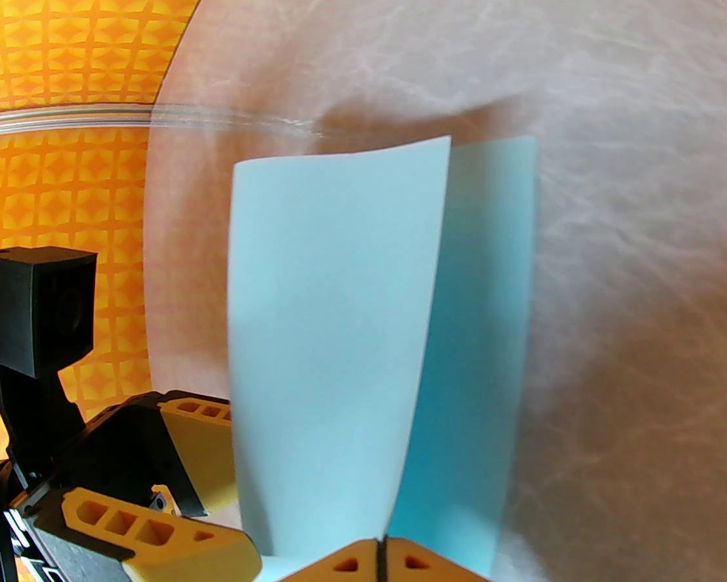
Q: how much further is the point at (170, 474) than the point at (380, 555) from the cam
Answer in mm. No need to be exact. Answer in JSON.
A: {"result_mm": 100}
Q: Compare the depth of the point at (539, 36) and the point at (2, 334); which is closer to the camera? Answer in JSON.
A: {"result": "point at (539, 36)"}
Q: the depth at the point at (575, 148) in mm? No need to be exact. Answer in JSON.
A: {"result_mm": 73}
Q: From the camera, how far is the point at (446, 579) in mm? No need to be exact. Answer in JSON.
A: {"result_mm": 66}
